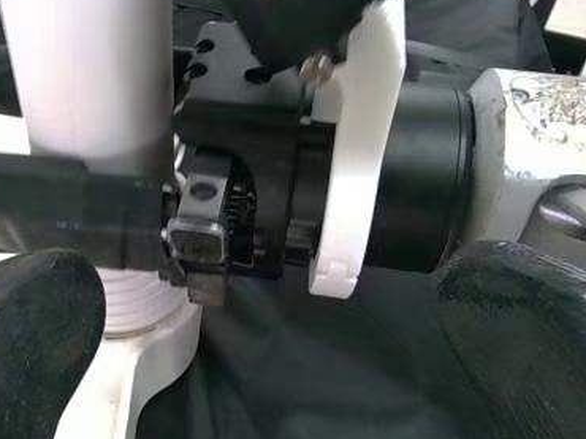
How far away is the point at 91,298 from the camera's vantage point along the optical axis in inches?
3.73

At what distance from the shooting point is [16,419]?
2.63 inches

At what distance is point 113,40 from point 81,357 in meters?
0.068

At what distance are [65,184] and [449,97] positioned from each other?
8.8 centimetres

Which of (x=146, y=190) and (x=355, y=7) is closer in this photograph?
(x=355, y=7)

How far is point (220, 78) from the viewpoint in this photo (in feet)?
0.464

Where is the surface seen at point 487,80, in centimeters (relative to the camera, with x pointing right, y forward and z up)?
(4.3, 14.9, 3.1)

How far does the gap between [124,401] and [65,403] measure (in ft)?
0.333

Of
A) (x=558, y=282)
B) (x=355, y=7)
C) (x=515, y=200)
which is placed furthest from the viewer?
(x=515, y=200)

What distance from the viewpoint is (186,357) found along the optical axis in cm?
21.9

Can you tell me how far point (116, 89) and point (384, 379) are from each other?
0.155 m

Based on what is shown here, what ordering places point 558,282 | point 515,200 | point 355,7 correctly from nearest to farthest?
point 558,282 → point 355,7 → point 515,200

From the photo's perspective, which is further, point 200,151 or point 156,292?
point 156,292

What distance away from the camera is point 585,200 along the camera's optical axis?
0.129 meters

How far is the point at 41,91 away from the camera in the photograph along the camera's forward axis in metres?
0.133

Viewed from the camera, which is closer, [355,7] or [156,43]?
[355,7]

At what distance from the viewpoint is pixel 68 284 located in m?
0.087

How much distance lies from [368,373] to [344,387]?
12mm

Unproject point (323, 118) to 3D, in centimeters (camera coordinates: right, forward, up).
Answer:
(0.6, 13.5, 2.1)

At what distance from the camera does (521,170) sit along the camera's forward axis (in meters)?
0.129

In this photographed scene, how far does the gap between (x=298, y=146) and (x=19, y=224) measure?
6.5 centimetres

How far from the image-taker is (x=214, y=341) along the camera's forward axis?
0.243 meters

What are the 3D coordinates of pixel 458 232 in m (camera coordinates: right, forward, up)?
(0.036, 0.147, -0.003)
